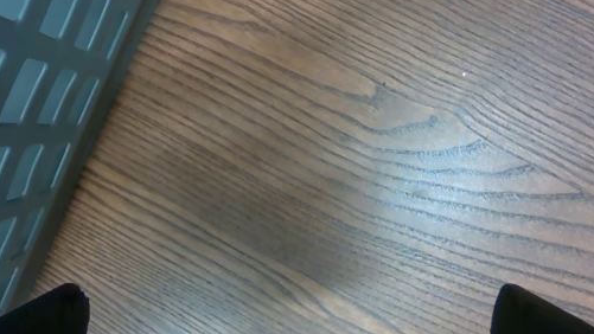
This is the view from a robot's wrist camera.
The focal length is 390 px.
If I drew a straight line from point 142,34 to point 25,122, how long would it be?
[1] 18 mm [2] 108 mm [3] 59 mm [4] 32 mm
2
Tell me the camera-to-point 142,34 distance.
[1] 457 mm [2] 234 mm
2
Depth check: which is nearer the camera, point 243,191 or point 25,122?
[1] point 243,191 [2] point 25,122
2
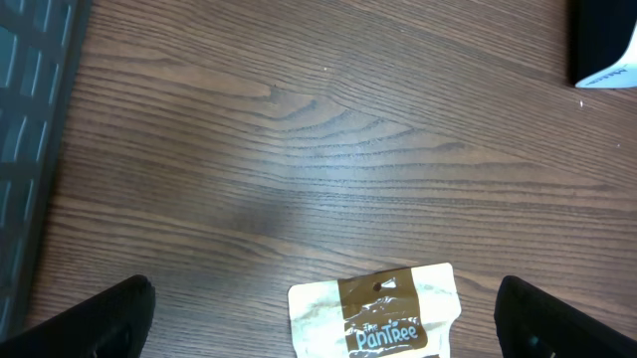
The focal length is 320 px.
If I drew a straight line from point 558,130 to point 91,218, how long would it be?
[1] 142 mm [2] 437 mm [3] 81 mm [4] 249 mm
2
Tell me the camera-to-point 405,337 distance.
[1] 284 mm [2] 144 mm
1
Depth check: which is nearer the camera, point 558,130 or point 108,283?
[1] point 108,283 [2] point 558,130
1
